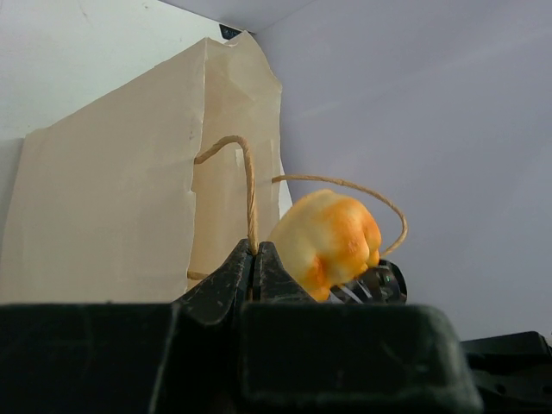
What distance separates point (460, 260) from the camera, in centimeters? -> 76.5 cm or so.
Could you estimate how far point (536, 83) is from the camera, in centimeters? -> Looks like 62.7 cm.
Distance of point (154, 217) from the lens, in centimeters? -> About 22.8 cm from the camera.
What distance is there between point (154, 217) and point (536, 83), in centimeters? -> Estimated: 74.3 cm.
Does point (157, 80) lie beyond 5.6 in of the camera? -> yes
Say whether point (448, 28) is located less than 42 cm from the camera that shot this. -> no
